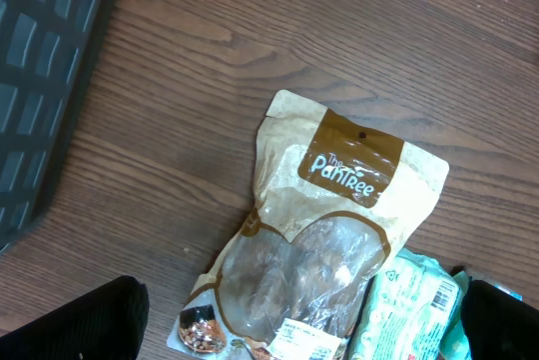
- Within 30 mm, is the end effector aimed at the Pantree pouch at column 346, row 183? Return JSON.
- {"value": false}
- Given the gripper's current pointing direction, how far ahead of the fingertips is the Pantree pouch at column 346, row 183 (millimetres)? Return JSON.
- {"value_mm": 154}
